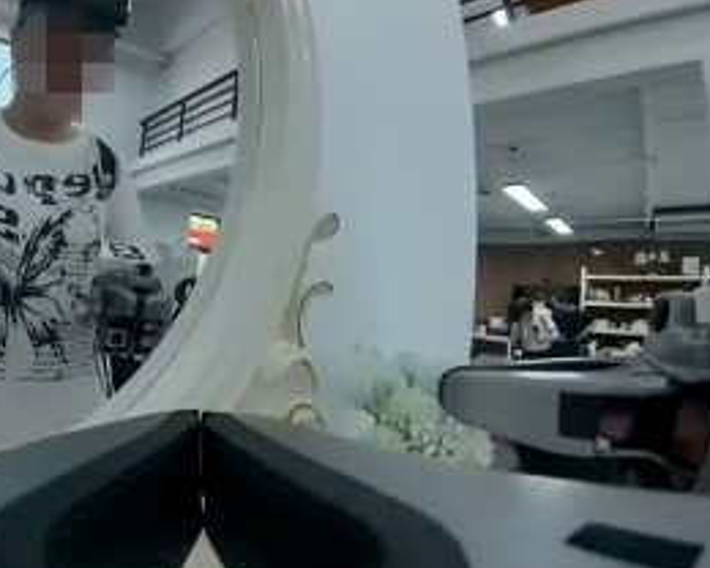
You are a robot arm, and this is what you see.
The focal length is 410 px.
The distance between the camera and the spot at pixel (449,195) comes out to 762 mm.
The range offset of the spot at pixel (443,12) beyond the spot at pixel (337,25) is 380 mm.
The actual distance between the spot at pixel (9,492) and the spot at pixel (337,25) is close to 499 mm.
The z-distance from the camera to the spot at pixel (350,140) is 448 mm.
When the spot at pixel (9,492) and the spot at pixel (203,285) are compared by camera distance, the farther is the spot at pixel (203,285).
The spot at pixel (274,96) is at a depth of 321 mm.
